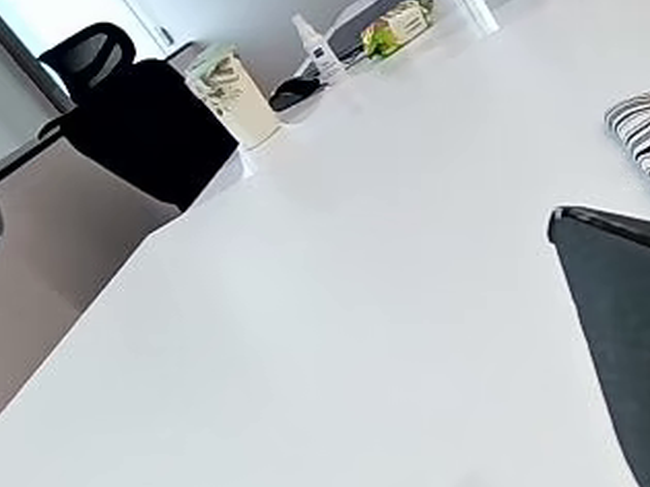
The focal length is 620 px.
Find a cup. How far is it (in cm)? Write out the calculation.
Position in the image: (217, 77)
Edges: (212, 112), (254, 85)
Apparent size = √((254 - 212)² + (112 - 85)²) = 50 px
Actual size ≈ 7.5 cm
Distance = focal length · actual size / apparent size = 620 · 7.5 / 50 = 93.0 cm
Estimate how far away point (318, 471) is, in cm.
27.5
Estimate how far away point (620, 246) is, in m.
0.078
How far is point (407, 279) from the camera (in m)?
0.361
